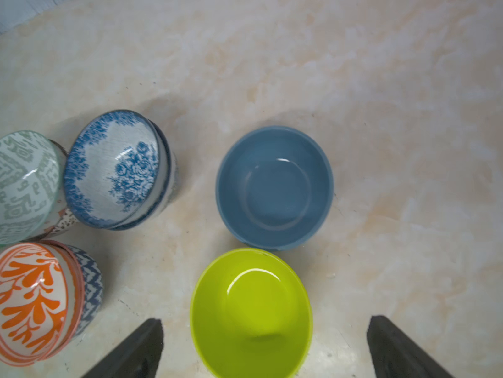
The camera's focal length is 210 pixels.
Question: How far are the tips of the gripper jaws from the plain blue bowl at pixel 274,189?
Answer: About 15.7 cm.

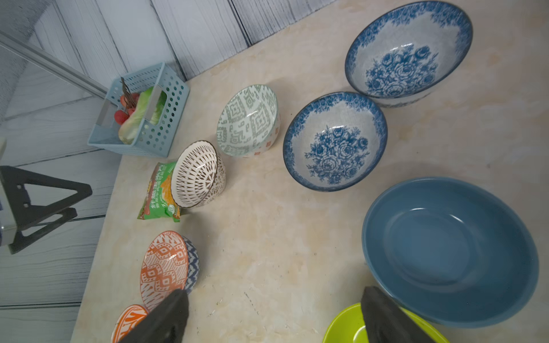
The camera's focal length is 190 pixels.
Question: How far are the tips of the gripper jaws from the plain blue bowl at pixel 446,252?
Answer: About 19.3 cm.

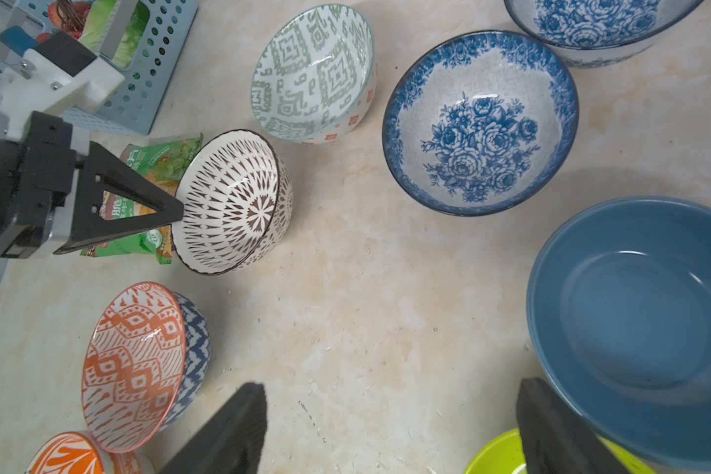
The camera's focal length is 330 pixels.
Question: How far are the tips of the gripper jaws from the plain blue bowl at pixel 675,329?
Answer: About 18.1 cm.

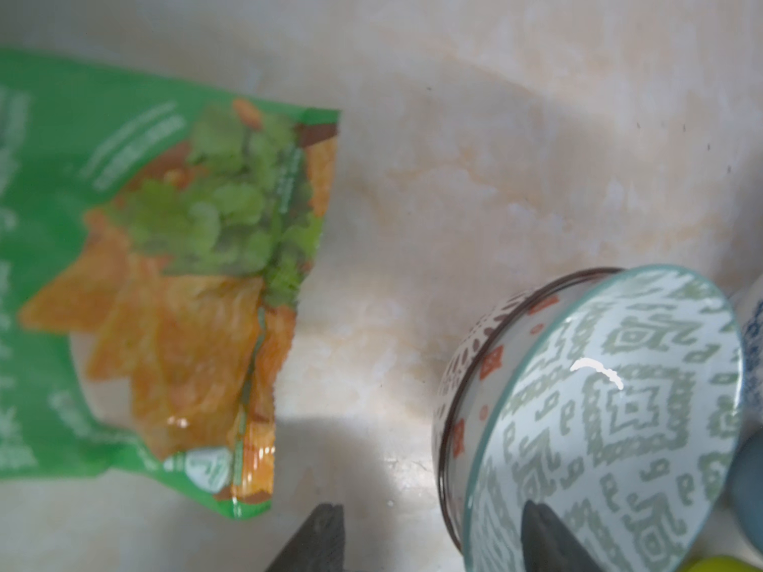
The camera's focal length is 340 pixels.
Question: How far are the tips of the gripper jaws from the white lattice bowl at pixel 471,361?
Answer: About 4.2 cm.

